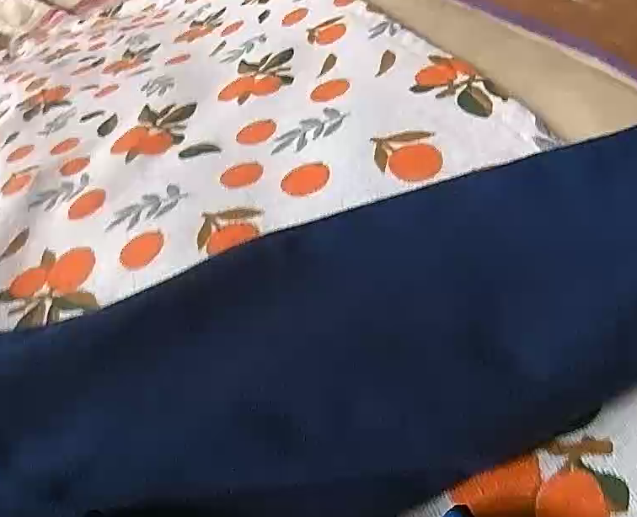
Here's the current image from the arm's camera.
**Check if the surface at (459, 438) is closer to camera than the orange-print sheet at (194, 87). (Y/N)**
Y

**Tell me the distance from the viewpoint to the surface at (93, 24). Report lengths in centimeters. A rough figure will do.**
56 centimeters

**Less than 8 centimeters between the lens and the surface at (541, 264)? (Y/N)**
N

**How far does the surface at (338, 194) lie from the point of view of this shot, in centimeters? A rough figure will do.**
20 centimeters

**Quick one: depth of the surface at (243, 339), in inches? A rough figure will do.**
5 inches

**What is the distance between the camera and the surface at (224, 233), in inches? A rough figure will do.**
8 inches

